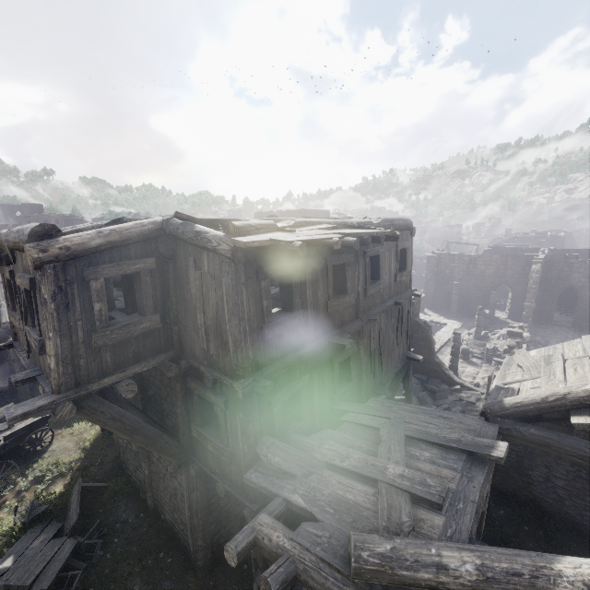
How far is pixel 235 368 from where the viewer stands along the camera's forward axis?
18.7 ft

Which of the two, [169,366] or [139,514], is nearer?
[169,366]

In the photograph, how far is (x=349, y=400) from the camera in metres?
9.10

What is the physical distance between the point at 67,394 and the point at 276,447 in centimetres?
393

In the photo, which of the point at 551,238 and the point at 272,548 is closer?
the point at 272,548

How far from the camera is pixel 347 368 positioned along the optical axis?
8969mm

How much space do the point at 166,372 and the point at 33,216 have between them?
72563mm

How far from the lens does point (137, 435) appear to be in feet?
21.1

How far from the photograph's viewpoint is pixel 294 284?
657 cm

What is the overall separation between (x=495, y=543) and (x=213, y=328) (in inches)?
437

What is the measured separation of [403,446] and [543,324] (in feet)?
108

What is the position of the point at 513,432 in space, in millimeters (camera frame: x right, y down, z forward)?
(4535, 2867, 6137)

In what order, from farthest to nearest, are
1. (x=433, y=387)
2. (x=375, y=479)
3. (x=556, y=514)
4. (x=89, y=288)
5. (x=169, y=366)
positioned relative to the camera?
(x=433, y=387)
(x=556, y=514)
(x=169, y=366)
(x=89, y=288)
(x=375, y=479)

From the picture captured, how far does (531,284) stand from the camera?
26078 millimetres

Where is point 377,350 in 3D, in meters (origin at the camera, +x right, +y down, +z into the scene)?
(2.88, 1.95, 10.30)

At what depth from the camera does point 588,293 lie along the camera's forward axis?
27.2 meters

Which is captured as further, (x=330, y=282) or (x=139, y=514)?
(x=139, y=514)

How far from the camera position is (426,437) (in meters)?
5.88

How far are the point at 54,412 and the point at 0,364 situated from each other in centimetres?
1321

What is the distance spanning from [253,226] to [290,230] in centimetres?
74

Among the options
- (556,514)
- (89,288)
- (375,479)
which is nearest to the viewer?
(375,479)

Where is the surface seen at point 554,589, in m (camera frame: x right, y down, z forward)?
(2.70, 3.07, 3.07)

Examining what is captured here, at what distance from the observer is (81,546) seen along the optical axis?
8.13m
